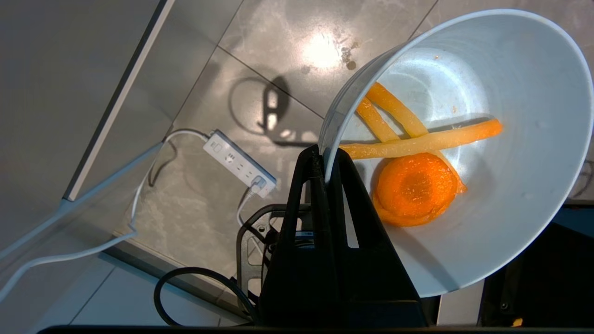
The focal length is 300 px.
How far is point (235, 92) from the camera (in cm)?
75.9
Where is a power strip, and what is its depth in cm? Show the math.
Pixel: (219, 146)
Edge pixels: (209, 138), (270, 190)
Span in the image = √((270 - 209)² + (190 - 138)²) = 80 px
Physical span ≈ 20.9 cm
Distance = focal length × physical span / span in the image = 300 × 20.9 / 80 = 78.4 cm
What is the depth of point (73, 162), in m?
0.325
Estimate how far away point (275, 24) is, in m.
0.711
